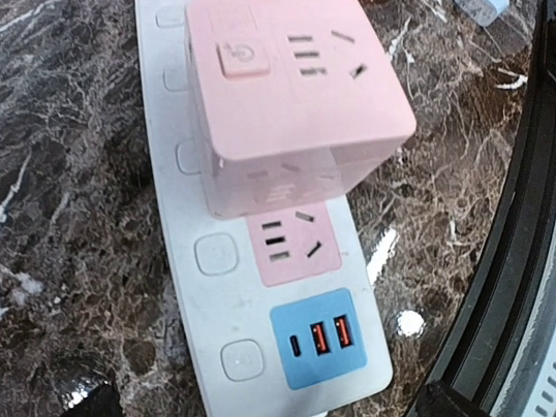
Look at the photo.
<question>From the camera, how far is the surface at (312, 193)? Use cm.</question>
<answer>Its depth is about 12.9cm.</answer>
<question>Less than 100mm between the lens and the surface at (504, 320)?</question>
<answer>No</answer>
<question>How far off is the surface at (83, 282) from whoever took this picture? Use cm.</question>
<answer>Estimated at 14.7cm.</answer>
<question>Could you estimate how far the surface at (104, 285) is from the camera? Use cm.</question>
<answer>Close to 14.8cm.</answer>
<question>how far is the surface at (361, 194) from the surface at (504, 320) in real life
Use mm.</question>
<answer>I'd say 122mm.</answer>
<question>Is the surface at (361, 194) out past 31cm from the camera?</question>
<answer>No</answer>
